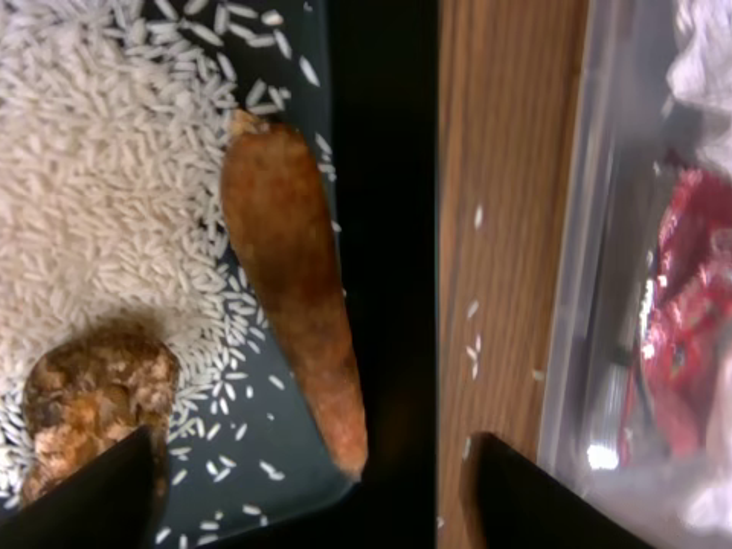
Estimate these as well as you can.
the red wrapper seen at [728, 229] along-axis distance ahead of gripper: 6.5 cm.
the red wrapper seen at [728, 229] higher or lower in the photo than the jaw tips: Higher.
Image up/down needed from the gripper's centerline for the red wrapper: Up.
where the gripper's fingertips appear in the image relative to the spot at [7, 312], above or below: Below.
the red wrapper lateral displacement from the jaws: Right 12.2 cm.
